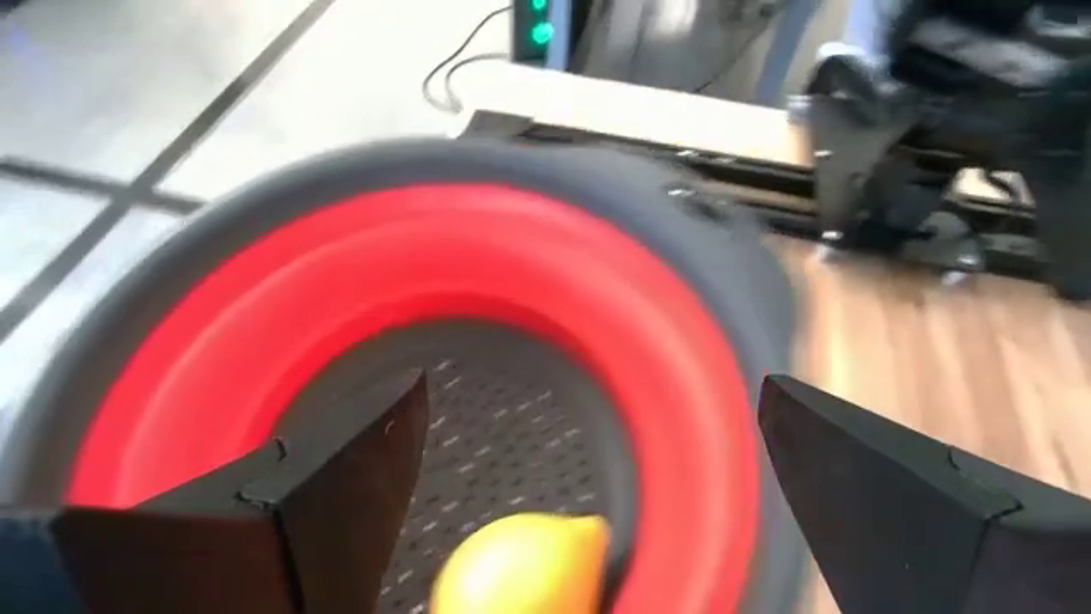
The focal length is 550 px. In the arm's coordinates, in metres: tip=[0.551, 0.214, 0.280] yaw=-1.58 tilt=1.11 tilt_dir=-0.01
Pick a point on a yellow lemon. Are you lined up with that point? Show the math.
Yellow lemon: pixel (524, 568)
Spot straight below the gripper: (585, 540)
Error right in the image ≈ -0.017 m
Error up in the image ≈ -0.010 m
Image right, in the arm's axes = (cos(yaw), sin(yaw)) = (cos(-1.58), sin(-1.58)) = (-0.009, -1.000)
Image up, in the arm's axes = (-sin(yaw), cos(yaw)) = (1.000, -0.009)
Move = error right * image right + error up * image up = -0.017 * (-0.009, -1.000) + (-0.010) * (1.000, -0.009) = (-0.010, 0.017) m
New position = tip + move = (0.551, 0.214) + (-0.010, 0.017) = (0.541, 0.231) m
Distance to move = sqrt((-0.010)^2 + 0.017^2) = 0.01972 m
Lined up (within 0.02 m)? 0.01972 < 0.02, so yes
